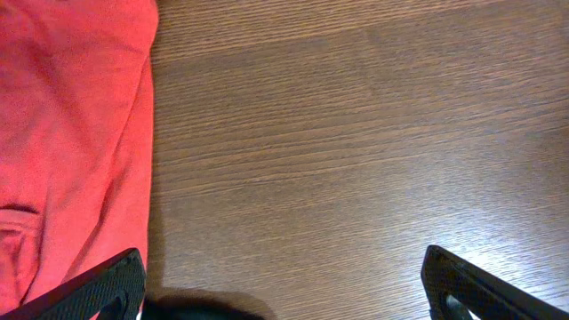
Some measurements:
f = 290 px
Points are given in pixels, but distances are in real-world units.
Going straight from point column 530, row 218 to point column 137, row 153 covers 31 centimetres.
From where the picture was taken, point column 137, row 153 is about 21 centimetres away.
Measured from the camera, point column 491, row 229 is 23 centimetres away.
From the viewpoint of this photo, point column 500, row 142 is 23 centimetres away.
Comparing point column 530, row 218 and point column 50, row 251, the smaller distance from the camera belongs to point column 50, row 251.
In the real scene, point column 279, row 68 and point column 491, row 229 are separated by 22 centimetres, point to point.
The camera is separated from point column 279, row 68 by 22 centimetres.
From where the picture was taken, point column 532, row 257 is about 24 centimetres away.
